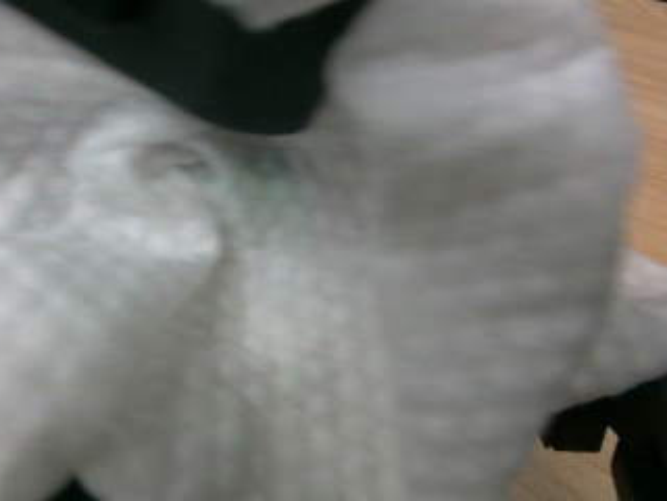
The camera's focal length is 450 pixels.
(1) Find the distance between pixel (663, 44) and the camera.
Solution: Close to 12.3 in.
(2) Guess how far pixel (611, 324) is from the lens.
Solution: It's 2.5 in away.
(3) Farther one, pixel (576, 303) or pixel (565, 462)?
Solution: Pixel (565, 462), by depth.
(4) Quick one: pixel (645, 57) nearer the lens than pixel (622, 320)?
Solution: No.
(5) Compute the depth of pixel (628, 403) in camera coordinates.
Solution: Its depth is about 2.7 in.
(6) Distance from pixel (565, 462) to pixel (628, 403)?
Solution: Straight line: 3.6 in.
